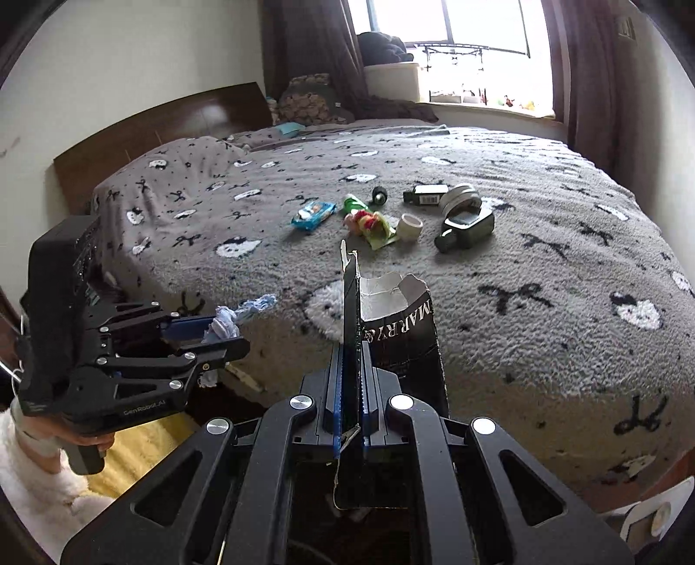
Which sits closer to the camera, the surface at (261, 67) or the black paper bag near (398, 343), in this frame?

The black paper bag near (398, 343)

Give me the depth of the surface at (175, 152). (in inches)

34.0 inches

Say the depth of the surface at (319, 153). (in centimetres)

91.5 centimetres

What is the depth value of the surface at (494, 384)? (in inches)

7.7 inches

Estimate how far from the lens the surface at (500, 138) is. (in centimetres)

94.1 centimetres

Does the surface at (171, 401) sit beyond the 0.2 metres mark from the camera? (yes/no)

No

